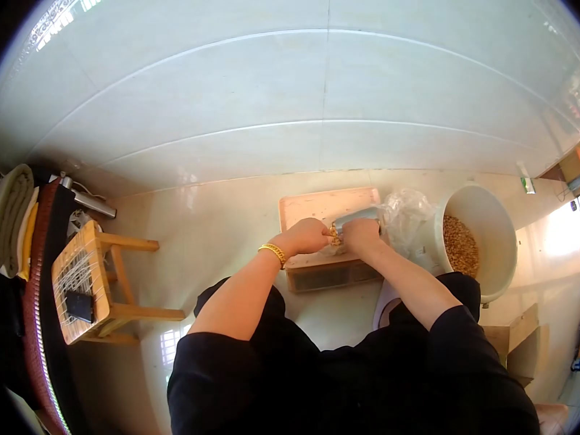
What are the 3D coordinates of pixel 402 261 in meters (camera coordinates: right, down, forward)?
(0.203, 0.079, 0.365)

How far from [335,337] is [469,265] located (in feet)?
1.694

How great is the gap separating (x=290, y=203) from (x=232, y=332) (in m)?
0.512

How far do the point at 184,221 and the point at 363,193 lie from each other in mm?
719

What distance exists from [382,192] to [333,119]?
42.1 centimetres

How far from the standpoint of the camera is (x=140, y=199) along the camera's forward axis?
940mm

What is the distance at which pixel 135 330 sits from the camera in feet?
2.221

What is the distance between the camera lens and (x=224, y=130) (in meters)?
0.634

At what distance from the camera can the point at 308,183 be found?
0.873m

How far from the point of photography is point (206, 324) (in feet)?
0.735

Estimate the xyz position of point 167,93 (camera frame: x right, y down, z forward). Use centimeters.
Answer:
(-31.4, -31.4, 44.0)

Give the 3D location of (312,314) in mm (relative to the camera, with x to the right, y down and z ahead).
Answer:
(74, 325, 699)

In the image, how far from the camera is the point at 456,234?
62.5cm

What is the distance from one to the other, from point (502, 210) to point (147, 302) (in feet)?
4.541

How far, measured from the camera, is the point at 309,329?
25.82 inches

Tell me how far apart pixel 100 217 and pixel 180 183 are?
564mm

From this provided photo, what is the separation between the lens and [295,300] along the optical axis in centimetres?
72.8

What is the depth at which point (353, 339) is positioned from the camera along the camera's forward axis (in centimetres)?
59.9
